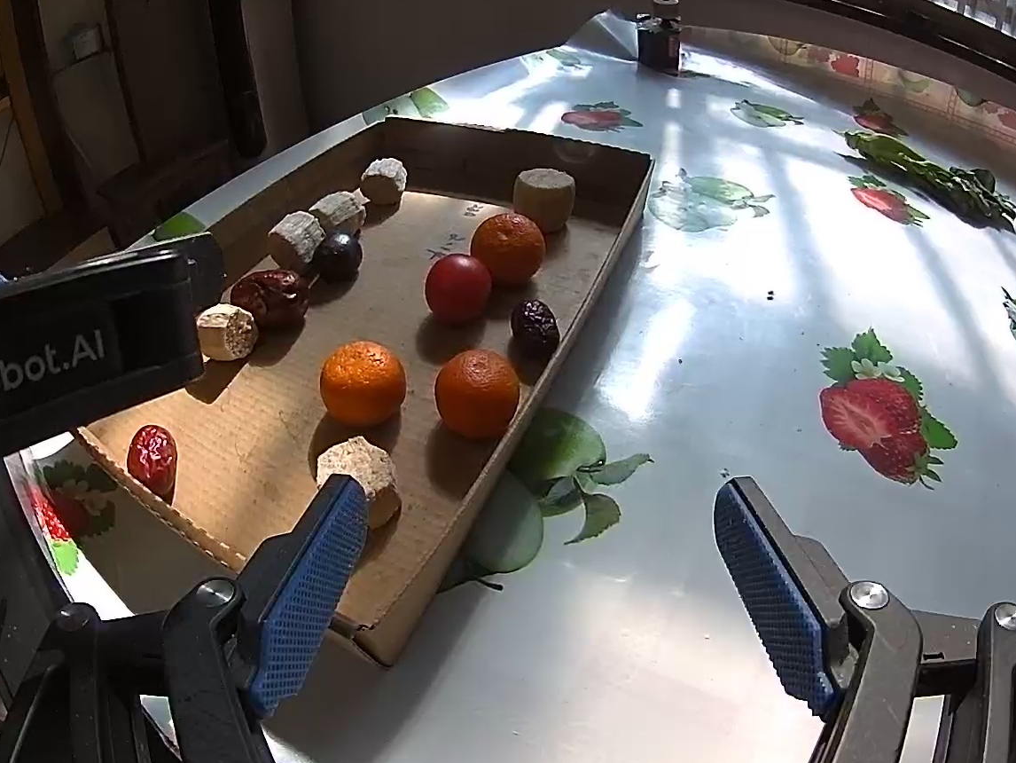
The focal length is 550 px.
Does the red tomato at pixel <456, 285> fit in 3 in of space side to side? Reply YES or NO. YES
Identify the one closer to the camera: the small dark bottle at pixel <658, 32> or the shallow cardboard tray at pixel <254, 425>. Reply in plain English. Of the small dark bottle at pixel <658, 32> and the shallow cardboard tray at pixel <254, 425>, the shallower in depth is the shallow cardboard tray.
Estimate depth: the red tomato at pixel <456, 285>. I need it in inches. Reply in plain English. The camera sees the red tomato at pixel <456, 285> at a depth of 9.2 in.
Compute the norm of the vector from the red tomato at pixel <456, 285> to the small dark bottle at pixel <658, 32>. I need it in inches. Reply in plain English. The real-world distance between the red tomato at pixel <456, 285> and the small dark bottle at pixel <658, 32> is approximately 21.8 in.
